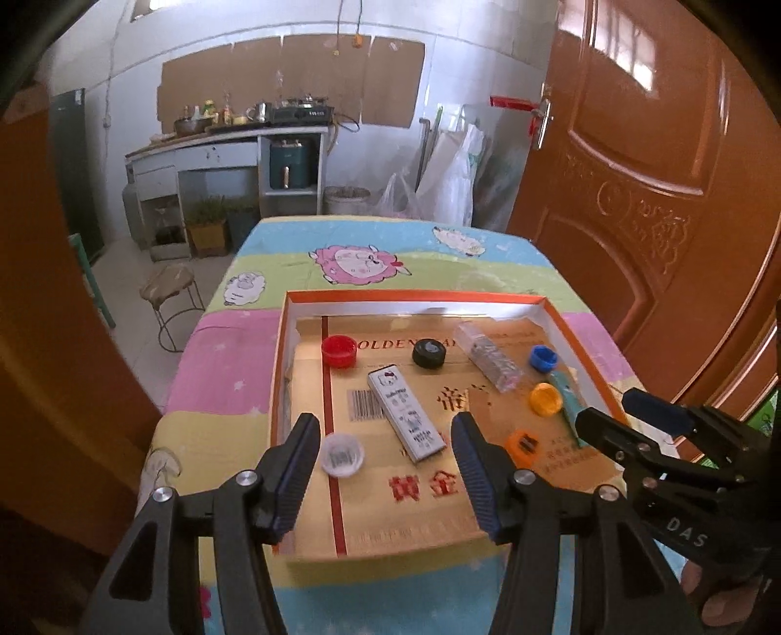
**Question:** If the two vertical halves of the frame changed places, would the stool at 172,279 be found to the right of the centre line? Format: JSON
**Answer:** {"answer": "yes"}

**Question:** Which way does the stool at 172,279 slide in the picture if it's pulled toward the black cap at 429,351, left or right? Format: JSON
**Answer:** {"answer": "right"}

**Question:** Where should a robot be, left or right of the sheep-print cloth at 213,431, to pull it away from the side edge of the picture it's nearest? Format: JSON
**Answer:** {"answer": "right"}

